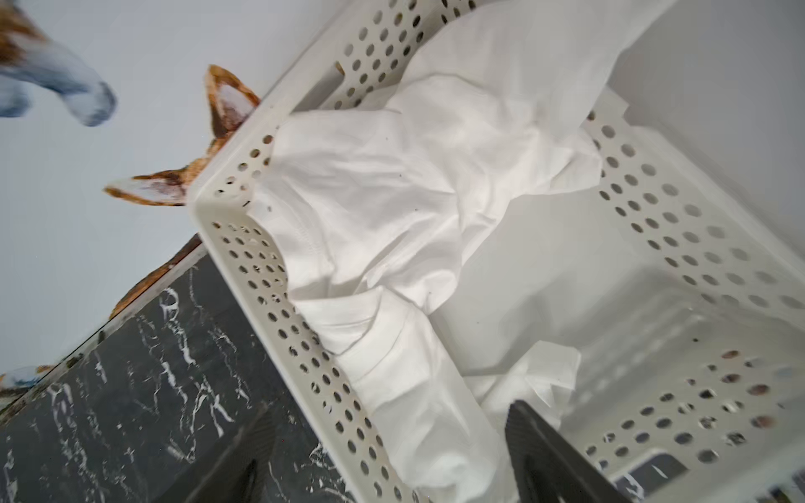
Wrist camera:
[request] After exchanging the two side halves of this picture, would the left half contain the part of the white perforated basket seen at (x=270, y=270)?
[reply] no
[request] Nudging the white perforated basket seen at (x=270, y=270) so it sits nearer the image's vertical centre line means moving it which way, right or left?
[reply] right
